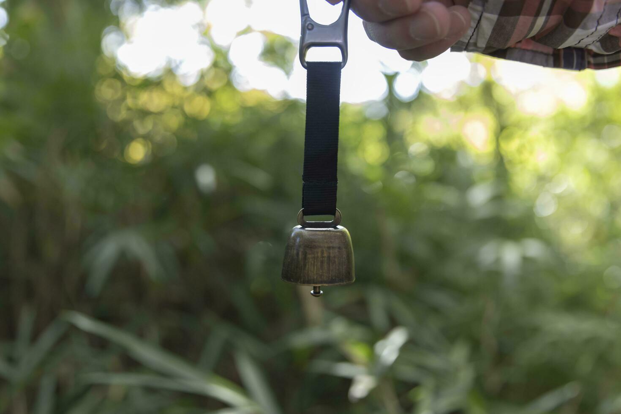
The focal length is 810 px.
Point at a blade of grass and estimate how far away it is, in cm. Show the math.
Pixel: (161, 360)
Opposite edges: (64, 313), (251, 403)
Size in the image = √((251 - 64)² + (403 - 313)²) = 208 px
True size ≈ 24.7 cm
Depth = focal length · true size / size in the image = 810 · 24.7 / 208 = 96.2 cm
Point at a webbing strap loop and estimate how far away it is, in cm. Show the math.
Pixel: (322, 138)
Opposite edges: (318, 214), (324, 63)
Size in the image = √((324 - 318)² + (214 - 63)²) = 151 px
True size ≈ 8.9 cm
Depth = focal length · true size / size in the image = 810 · 8.9 / 151 = 47.7 cm
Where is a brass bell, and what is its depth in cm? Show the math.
Pixel: (318, 254)
Opposite edges: (305, 284), (338, 209)
Size in the image = √((338 - 305)² + (284 - 209)²) = 82 px
True size ≈ 5.0 cm
Depth = focal length · true size / size in the image = 810 · 5.0 / 82 = 49.4 cm
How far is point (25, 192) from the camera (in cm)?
117.5
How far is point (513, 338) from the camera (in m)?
1.224
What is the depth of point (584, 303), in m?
1.327
